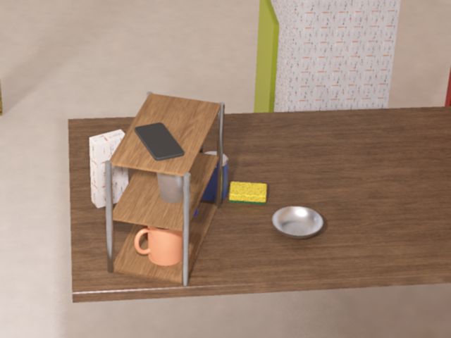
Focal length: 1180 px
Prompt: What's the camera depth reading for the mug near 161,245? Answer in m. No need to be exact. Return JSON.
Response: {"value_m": 2.7}

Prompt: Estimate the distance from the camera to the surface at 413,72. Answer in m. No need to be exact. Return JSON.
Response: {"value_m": 5.0}

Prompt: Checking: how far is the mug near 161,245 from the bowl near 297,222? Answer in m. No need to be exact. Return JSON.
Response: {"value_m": 0.4}

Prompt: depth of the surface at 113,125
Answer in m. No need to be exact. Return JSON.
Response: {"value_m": 3.3}

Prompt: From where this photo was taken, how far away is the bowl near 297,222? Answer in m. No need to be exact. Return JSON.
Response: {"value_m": 2.9}

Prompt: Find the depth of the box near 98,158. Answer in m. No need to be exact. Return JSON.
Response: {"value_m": 2.9}

